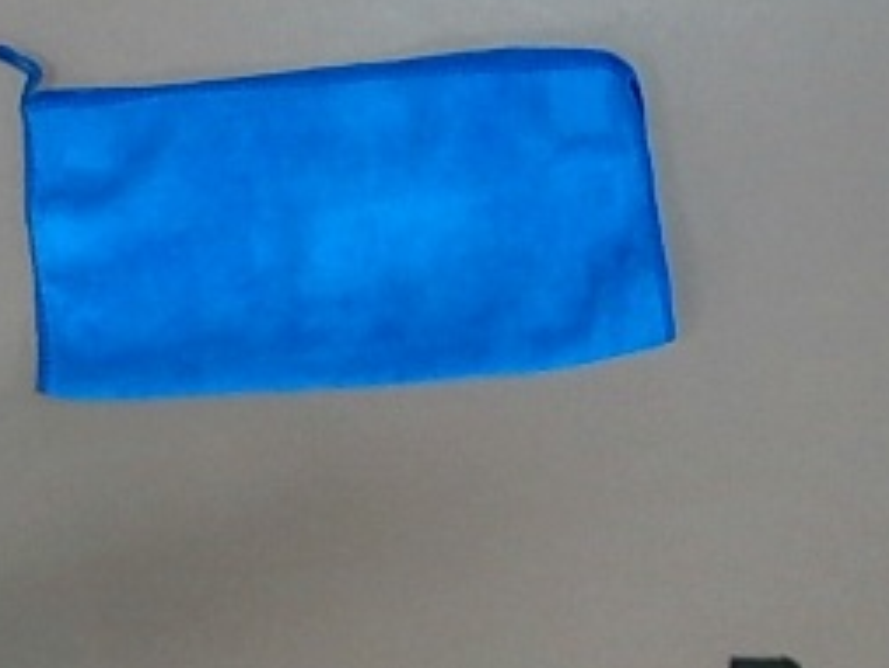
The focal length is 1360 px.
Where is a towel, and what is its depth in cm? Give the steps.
Pixel: (344, 229)
Edges: (28, 225), (657, 193)
Span in pixels = sqrt((657 - 28)^2 + (225 - 193)^2) = 630 px
Actual span: about 29.7 cm
Distance = focal length * actual span / span in pixels = 1360 * 29.7 / 630 = 64.1 cm
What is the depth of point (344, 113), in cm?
63.7
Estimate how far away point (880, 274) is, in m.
0.644
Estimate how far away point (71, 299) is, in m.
0.642
